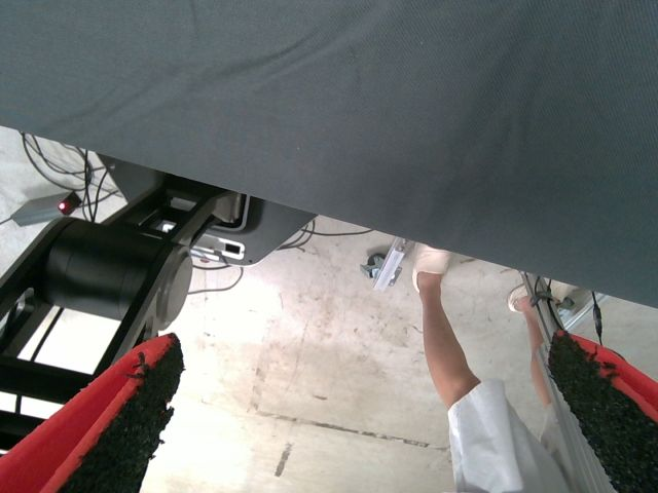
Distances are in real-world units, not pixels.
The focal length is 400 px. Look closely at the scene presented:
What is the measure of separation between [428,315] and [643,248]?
91.0cm

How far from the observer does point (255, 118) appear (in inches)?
8.02

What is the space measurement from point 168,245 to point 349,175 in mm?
378

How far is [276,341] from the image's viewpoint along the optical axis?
1.75 metres

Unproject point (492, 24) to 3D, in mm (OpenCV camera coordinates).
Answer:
(67, -97, 165)

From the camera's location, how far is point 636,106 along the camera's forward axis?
179 millimetres

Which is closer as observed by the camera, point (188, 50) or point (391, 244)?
point (188, 50)

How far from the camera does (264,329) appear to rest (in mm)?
1697

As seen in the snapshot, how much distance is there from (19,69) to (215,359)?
1.84 meters

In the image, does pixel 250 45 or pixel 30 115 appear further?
pixel 30 115

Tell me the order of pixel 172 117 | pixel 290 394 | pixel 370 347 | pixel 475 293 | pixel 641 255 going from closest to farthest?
pixel 172 117 < pixel 641 255 < pixel 475 293 < pixel 370 347 < pixel 290 394

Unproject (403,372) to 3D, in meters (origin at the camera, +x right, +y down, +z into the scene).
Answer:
(0.322, 0.538, 1.802)

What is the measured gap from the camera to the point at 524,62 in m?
0.17

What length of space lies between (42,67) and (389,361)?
170.8cm

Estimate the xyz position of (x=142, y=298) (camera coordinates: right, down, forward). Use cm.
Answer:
(-22.0, 5.1, 45.7)

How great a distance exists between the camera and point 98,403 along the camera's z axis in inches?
2.75

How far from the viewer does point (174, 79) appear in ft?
0.64

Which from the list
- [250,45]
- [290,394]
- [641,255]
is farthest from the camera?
[290,394]

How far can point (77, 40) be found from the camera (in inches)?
7.33

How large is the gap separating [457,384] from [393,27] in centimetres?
86.7

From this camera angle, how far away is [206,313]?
1667mm

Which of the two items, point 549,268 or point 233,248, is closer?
point 549,268

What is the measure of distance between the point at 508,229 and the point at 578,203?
38 mm
